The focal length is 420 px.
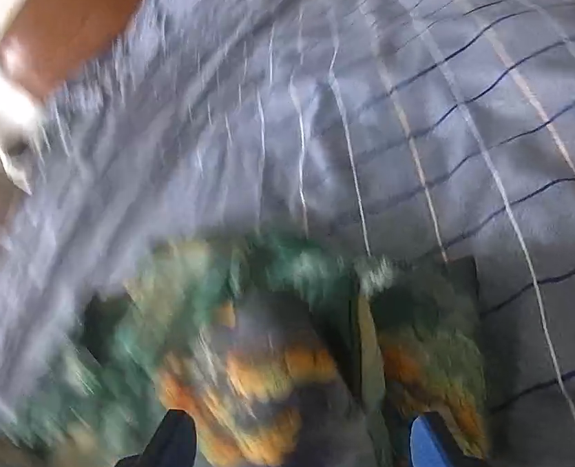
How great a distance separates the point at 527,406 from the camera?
0.516ft

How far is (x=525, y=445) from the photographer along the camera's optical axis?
0.147 m

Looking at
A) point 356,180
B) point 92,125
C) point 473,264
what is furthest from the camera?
point 92,125

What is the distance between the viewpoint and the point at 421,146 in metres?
0.285

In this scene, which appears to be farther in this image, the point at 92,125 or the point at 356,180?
the point at 92,125

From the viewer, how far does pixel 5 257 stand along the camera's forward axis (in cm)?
106.9

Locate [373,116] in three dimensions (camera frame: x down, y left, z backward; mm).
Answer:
(-97, -69, -333)

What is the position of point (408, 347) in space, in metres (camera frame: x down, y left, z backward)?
(0.049, -0.053, -0.174)

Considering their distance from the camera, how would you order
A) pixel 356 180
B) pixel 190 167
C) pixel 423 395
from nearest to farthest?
1. pixel 423 395
2. pixel 356 180
3. pixel 190 167

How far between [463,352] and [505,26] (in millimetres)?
264

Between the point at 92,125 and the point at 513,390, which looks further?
the point at 92,125

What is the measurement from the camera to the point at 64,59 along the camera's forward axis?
1.595 metres

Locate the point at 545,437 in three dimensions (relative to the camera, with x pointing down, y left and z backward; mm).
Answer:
(86, -114, -144)

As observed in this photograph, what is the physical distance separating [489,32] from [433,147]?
0.123 m

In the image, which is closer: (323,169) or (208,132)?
(323,169)

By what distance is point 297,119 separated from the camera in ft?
1.335

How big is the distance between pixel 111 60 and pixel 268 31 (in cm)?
105.9

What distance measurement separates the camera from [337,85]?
1.308 feet

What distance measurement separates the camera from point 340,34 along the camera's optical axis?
47.2cm

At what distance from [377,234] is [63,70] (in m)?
1.901

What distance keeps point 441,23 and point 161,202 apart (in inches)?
15.10

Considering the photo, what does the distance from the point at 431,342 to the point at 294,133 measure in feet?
0.885

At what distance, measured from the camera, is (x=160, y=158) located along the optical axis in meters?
0.611
